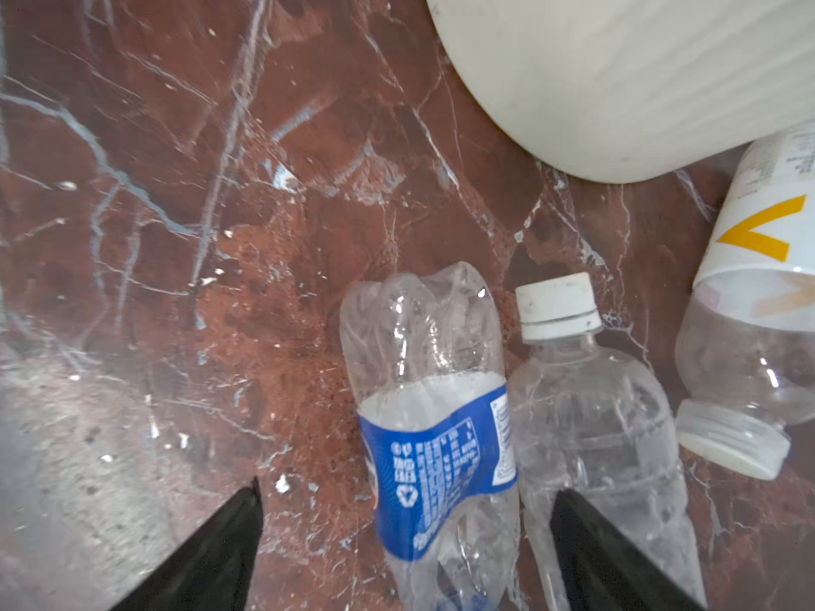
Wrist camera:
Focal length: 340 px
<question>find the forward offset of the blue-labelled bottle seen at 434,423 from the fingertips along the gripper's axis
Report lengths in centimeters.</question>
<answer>2.2</answer>
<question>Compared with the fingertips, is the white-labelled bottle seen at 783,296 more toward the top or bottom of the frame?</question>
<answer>top</answer>
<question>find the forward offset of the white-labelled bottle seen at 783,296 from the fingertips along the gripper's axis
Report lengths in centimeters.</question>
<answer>8.1</answer>
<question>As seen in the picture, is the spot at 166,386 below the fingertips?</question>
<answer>no</answer>
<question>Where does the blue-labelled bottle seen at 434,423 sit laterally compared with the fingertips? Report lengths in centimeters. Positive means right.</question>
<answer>+1.2</answer>
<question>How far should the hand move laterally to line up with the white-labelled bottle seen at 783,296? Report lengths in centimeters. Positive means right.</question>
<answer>+17.9</answer>
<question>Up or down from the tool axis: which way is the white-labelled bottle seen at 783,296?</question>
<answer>up</answer>
